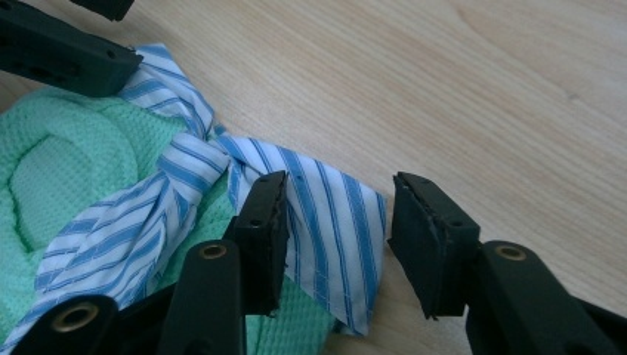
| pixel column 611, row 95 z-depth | 12.4 cm. |
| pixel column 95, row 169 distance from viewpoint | 12.2 cm. |
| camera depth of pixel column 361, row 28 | 14.3 cm. |
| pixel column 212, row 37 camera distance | 15.0 cm. |
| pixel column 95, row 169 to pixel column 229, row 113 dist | 5.6 cm. |
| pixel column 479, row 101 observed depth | 12.8 cm. |
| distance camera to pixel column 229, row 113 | 13.8 cm. |
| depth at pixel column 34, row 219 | 12.5 cm. |
